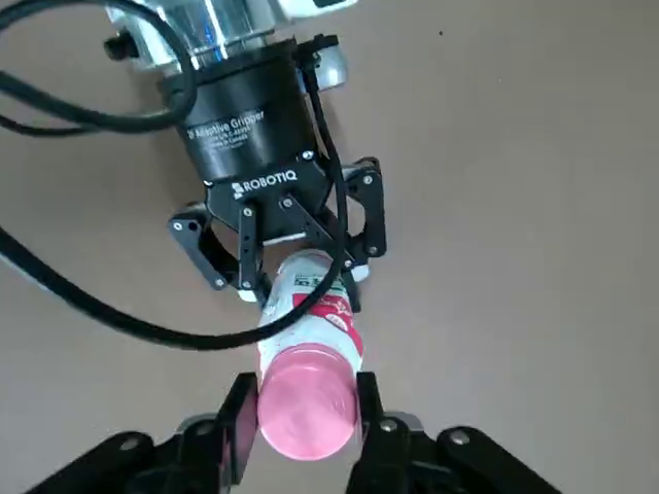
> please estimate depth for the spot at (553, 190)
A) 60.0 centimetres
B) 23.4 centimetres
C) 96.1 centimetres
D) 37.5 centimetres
D
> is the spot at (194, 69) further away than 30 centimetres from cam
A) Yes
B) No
B
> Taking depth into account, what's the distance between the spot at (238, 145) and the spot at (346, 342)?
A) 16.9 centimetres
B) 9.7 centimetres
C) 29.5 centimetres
B
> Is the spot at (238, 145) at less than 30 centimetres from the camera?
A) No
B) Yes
B
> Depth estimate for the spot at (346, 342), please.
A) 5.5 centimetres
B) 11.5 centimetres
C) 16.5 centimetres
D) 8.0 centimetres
C
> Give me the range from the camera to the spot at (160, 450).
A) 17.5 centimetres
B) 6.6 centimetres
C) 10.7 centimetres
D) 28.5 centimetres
C
